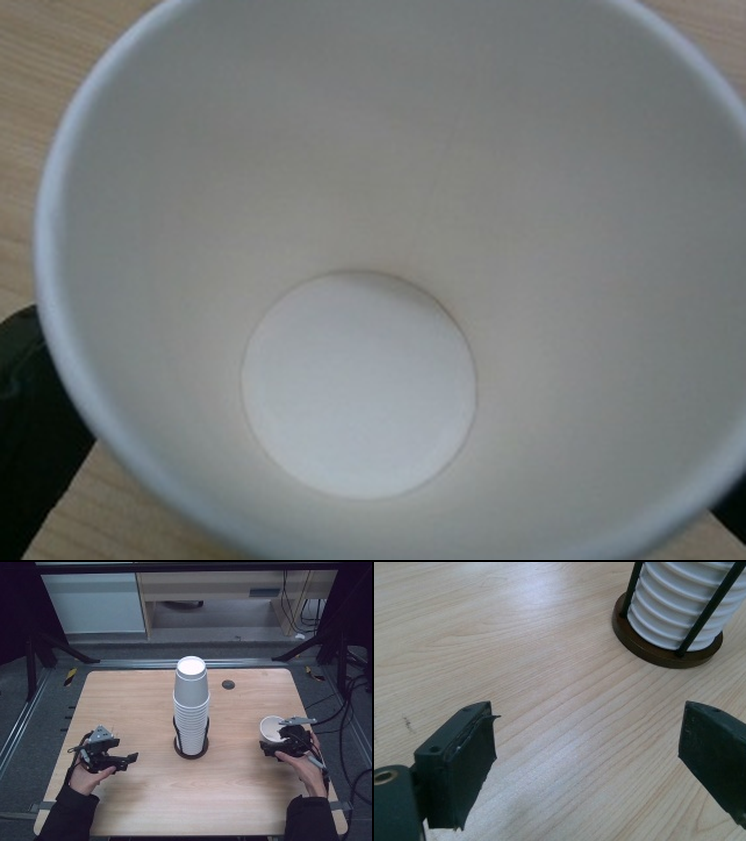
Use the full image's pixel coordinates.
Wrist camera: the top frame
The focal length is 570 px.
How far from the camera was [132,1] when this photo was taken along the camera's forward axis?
0.209m

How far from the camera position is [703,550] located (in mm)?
141

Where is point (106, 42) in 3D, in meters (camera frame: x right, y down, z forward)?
(-0.098, -0.087, 0.199)

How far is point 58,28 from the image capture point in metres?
0.200

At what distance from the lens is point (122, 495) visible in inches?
5.26

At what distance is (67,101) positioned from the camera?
7.30 inches

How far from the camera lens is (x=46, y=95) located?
0.186 m

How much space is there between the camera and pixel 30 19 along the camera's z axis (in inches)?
7.89

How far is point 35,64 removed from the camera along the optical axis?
192 mm

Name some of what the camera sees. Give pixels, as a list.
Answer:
- single white paper cup (419, 264)

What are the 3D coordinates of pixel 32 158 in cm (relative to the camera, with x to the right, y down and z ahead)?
(-11.0, -3.9, 17.4)
